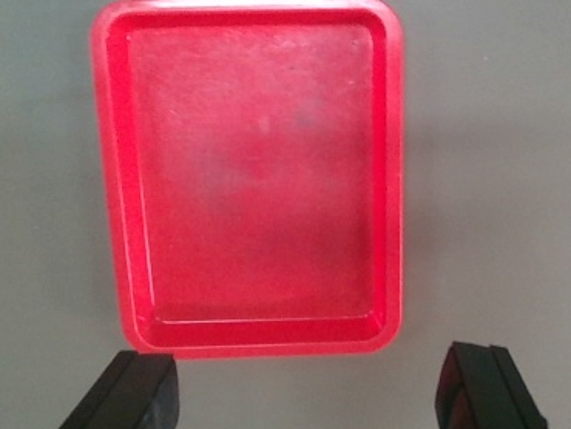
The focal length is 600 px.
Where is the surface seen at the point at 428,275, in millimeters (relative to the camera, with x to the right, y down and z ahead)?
(141, 60, 584)

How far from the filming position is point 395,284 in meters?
0.564

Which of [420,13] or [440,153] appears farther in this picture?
[440,153]

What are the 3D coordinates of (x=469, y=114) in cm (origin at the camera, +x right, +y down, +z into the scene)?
(17.1, -9.2, 53.5)

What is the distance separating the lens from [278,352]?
1.934 ft

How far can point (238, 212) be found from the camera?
22.70 inches

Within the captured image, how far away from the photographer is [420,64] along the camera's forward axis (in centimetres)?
52.5

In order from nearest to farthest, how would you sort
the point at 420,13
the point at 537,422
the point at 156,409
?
the point at 537,422, the point at 156,409, the point at 420,13

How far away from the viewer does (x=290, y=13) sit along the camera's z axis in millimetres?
505

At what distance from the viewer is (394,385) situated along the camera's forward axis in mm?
622

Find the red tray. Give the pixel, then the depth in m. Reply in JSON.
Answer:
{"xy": [247, 176], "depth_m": 0.566}

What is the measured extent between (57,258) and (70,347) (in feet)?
0.313

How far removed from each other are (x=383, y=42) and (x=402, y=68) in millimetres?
38

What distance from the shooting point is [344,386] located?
62.6 centimetres

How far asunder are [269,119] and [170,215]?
0.132 m

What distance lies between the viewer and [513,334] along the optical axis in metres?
0.597

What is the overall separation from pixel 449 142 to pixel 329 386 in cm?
27.9

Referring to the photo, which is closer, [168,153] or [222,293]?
[168,153]
